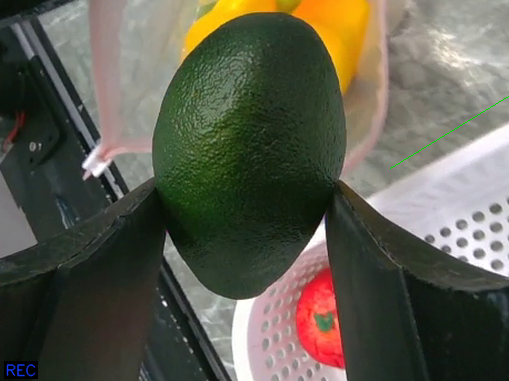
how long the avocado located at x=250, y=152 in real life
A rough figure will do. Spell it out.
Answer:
nine centimetres
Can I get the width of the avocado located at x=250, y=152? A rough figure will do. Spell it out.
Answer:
five centimetres
